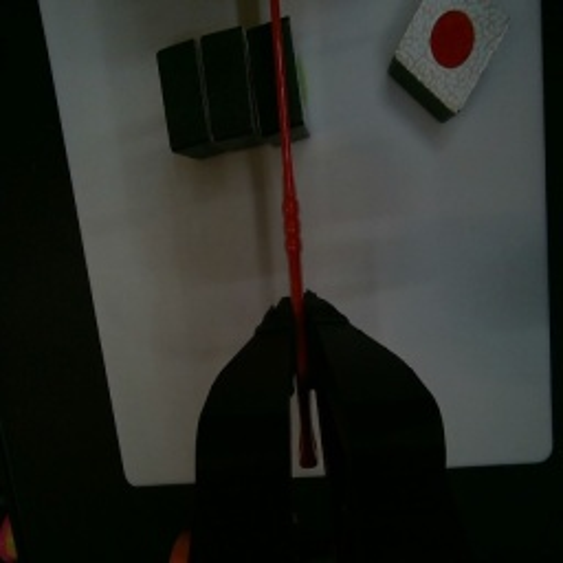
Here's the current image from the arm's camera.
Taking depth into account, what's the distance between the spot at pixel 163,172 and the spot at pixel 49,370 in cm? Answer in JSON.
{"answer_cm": 13.4}
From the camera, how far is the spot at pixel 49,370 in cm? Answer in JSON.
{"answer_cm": 23.3}
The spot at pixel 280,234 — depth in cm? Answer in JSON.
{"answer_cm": 19.7}
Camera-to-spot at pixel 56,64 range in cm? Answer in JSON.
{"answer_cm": 20.2}
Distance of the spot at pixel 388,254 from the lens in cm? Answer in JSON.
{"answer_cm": 18.9}
